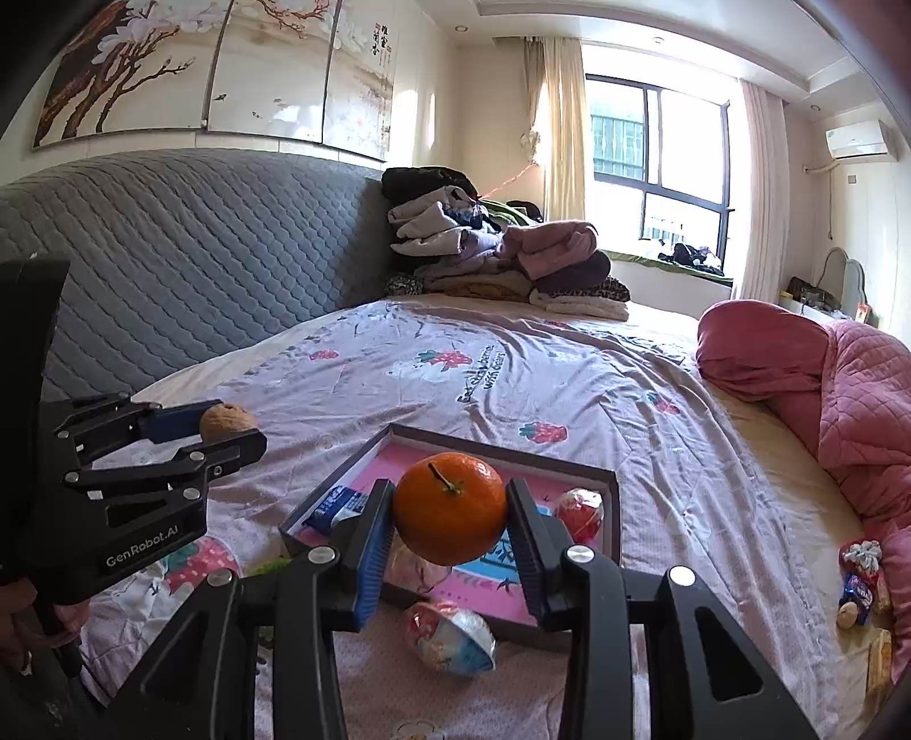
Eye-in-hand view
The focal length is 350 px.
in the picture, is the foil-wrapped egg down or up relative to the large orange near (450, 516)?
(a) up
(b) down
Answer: b
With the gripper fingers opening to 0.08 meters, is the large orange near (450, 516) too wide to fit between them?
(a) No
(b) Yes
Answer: a
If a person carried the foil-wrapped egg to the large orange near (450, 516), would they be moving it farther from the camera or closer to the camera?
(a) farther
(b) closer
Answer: b
